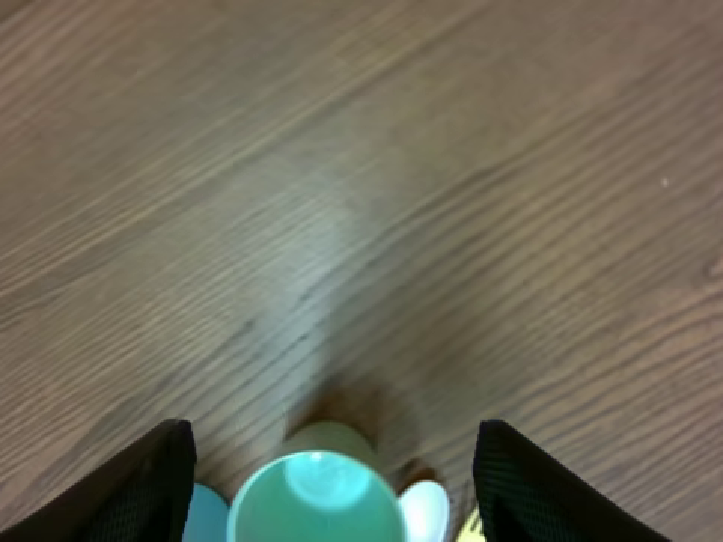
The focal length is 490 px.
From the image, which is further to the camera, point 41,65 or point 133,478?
point 41,65

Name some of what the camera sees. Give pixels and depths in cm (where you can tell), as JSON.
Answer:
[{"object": "blue cup", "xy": [207, 521]}, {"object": "wooden table", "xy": [298, 226], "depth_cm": 29.8}, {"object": "white spoon", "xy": [422, 511], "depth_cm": 28.5}, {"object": "green cup", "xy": [317, 509], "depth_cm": 29.0}]

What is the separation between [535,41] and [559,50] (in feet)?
0.050

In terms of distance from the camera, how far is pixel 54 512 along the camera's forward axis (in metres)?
0.058

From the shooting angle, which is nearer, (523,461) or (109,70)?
(523,461)

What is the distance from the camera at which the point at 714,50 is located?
0.992 feet

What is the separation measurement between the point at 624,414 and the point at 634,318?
0.187 feet

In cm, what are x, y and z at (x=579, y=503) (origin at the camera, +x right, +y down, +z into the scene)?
(2.8, 3.0, 6.4)

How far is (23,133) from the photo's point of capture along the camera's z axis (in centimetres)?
29.8

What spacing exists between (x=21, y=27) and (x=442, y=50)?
0.271 meters

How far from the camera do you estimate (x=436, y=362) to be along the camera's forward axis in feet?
0.975

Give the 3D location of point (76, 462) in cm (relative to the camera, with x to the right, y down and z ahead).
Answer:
(-18.0, 12.1, 29.3)

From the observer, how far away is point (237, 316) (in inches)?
11.68

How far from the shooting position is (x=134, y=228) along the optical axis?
297 millimetres

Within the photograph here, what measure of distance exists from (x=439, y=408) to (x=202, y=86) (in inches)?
9.70

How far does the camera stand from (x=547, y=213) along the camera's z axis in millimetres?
300

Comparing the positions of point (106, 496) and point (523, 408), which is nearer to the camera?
point (106, 496)

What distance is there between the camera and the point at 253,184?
0.298 m
